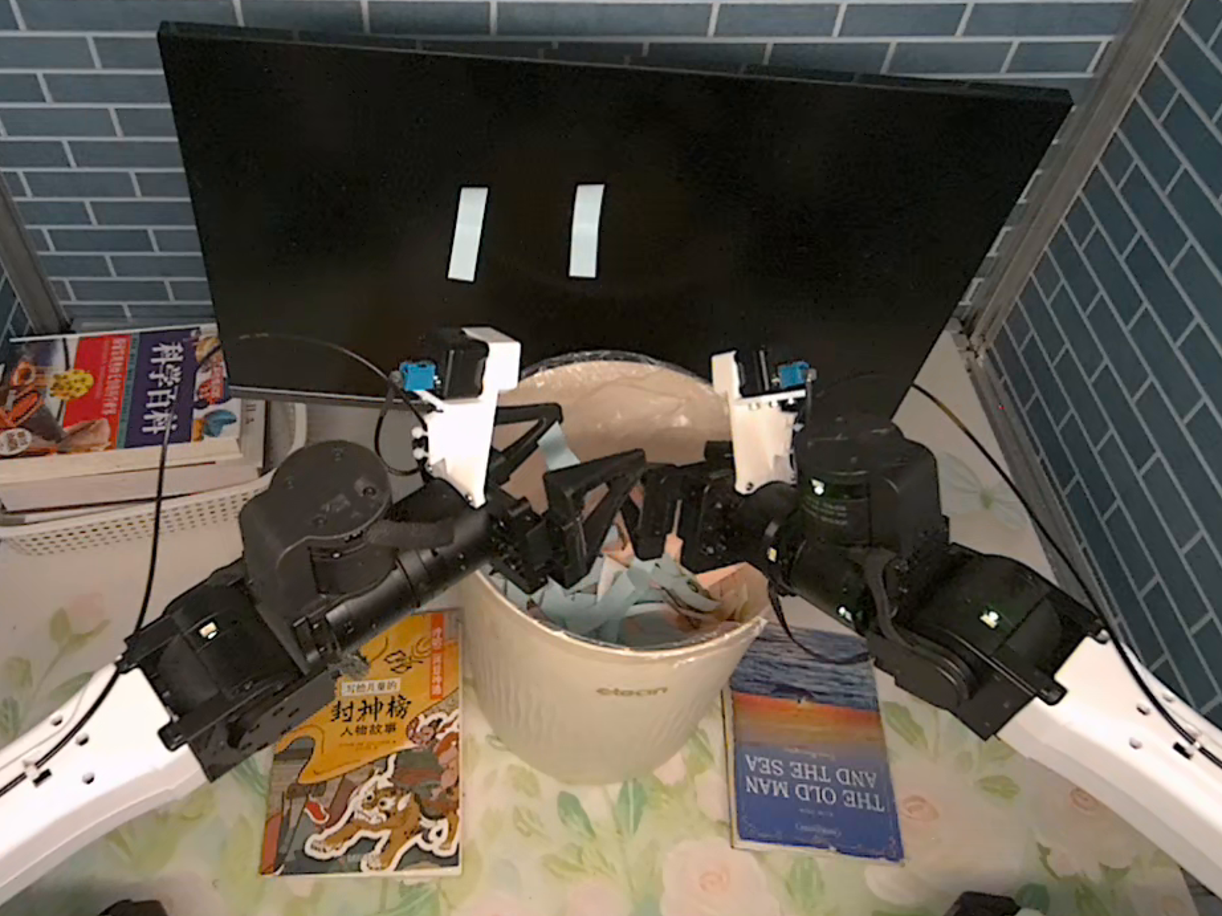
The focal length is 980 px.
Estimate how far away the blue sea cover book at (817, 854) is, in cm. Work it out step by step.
Actual size ≈ 15.1 cm
Edge pixels: (730, 846), (904, 863)
Size in pixels = √((904 - 730)² + (863 - 846)²) = 175 px
Depth = focal length × actual size / size in pixels = 980 × 15.1 / 175 = 84.6 cm
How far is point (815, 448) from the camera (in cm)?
52.7
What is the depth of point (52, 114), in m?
1.031
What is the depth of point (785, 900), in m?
0.814
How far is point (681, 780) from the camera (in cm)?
87.5
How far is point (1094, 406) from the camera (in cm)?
106.0
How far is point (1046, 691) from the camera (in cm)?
46.9
